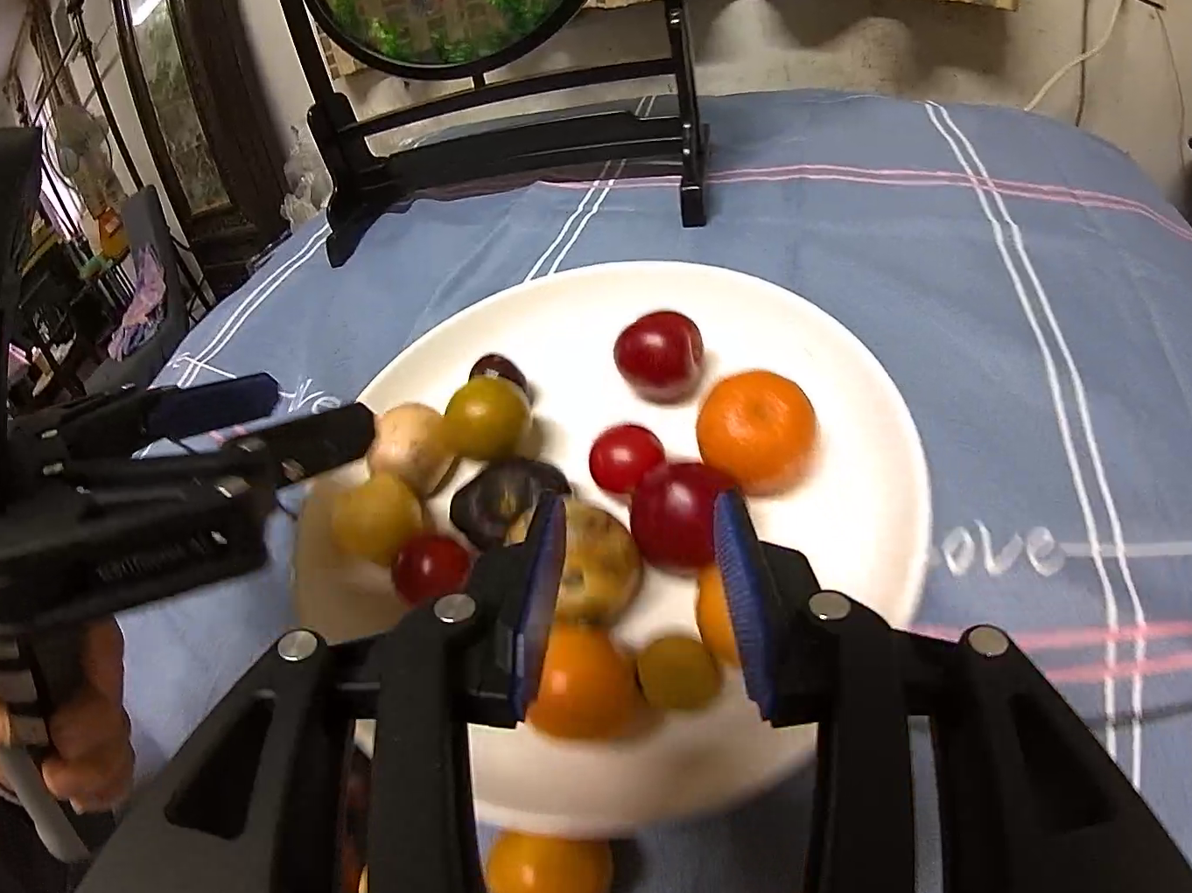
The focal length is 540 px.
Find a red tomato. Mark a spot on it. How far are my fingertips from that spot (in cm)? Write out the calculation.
Where the fingertips would meet: at (648, 517), depth ≈ 12.9 cm
Red tomato: at (628, 452), depth ≈ 19.9 cm
Forward = object depth − fingertip depth = 19.9 − 12.9 = 7.0 cm
Right of the fingertips ≈ -0.7 cm
Down from the fingertips ≈ -0.6 cm
Straight-line distance = √(forward² + right² + down²) = √(7.0² + (-0.7)² + (-0.6)²) = 7.1 cm
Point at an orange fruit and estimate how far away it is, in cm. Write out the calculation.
Position in the image: (754, 428)
Edges: (710, 392), (805, 465)
Apparent span = √((805 − 710)² + (465 − 392)²) = 120 px
Physical span ≈ 4.4 cm
Depth = focal length × physical span ÷ apparent span = 540 × 4.4 ÷ 120 = 19.8 cm
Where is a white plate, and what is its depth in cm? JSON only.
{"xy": [861, 515], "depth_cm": 17.8}
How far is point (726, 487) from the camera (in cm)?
17.2
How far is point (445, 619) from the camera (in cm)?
7.0
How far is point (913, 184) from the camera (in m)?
0.341
